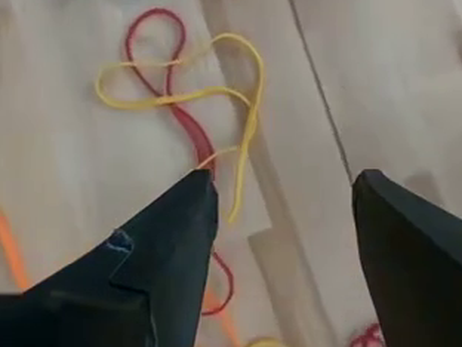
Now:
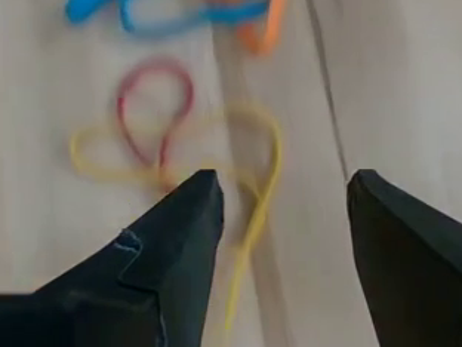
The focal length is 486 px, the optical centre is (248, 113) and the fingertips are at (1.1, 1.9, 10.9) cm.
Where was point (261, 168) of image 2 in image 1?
[249, 84]
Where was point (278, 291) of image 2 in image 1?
[277, 185]
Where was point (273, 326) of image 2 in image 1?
[275, 209]
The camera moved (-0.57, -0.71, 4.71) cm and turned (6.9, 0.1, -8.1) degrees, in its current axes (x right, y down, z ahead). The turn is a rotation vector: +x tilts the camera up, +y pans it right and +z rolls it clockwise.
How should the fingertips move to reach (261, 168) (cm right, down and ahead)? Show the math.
In image 1: (249, 84)
Lens distortion: small
Corrected for the turn = (249, 84) rotated by (-6.9, -0.1, 8.1) degrees = (248, 143)
Shift in y = 143 − 168 = -25 px
Pixels from centre = 143 − 113 = 30 px
Depth = (focal length × move down − pixels from centre × move ahead) / shift = (486 × (-0.71) − 30 × 4.71) / (-25) = (-345.06 − 141.3) / (-25) = -486.36 / (-25) = 19.5 cm
Right of the camera = (x − centre x) × depth / focal length = (261 − 248) × 19.5 / 486 = 0.5 cm
Down from the camera = (y − centre y) × depth / focal length = (168 − 113) × 19.5 / 486 = 2.2 cm
Offset = (right, down, depth) − fingertips = (0.5, 2.2, 19.5) − (1.1, 1.9, 10.9) = (-0.6, 0.3, 8.6) cm
Is that point where the fingertips would close? no
